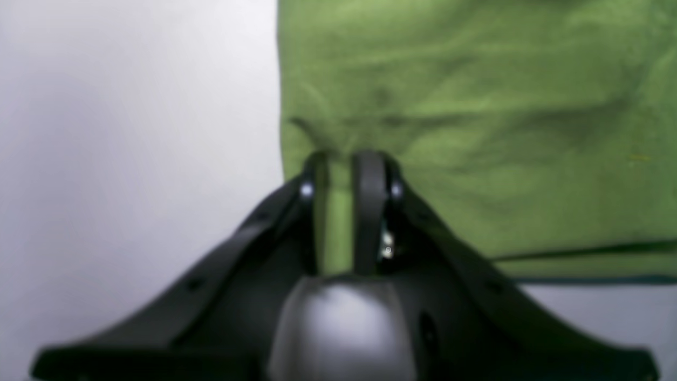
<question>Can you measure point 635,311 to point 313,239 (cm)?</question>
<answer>around 15.7cm</answer>
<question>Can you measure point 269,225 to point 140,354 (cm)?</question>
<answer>around 4.5cm</answer>
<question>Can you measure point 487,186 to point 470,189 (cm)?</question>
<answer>around 0.8cm</answer>
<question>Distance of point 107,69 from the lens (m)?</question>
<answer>around 0.111m</answer>
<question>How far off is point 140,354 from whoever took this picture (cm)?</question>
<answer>around 3.9cm</answer>
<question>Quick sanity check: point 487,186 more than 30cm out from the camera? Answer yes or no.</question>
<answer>no</answer>
